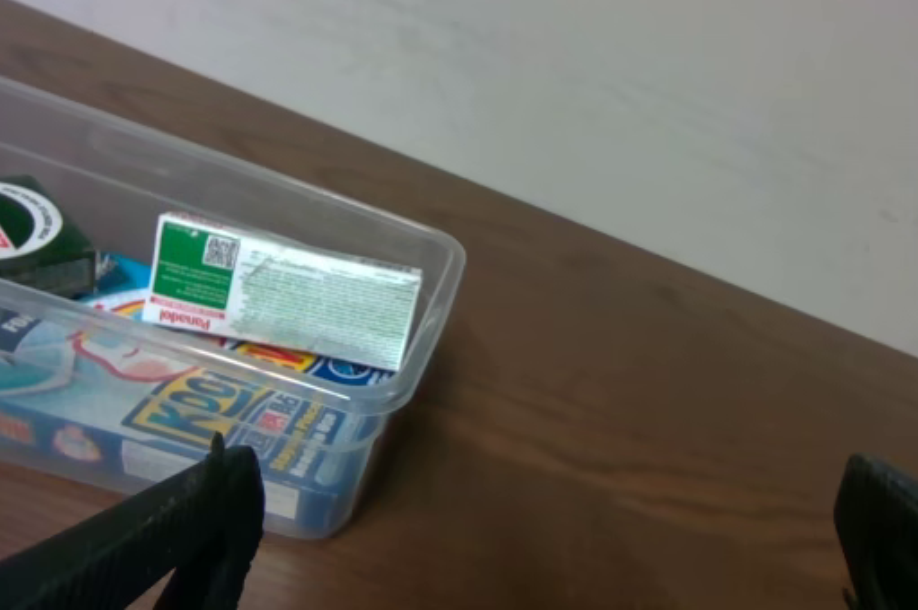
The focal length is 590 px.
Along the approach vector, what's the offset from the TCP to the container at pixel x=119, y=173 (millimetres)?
208 millimetres
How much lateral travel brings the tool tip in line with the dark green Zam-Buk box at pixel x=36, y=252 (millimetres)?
217 millimetres left
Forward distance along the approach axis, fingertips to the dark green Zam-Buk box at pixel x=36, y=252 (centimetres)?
15.4 centimetres
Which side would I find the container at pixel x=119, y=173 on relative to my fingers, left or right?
left
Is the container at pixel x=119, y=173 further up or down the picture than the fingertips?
up
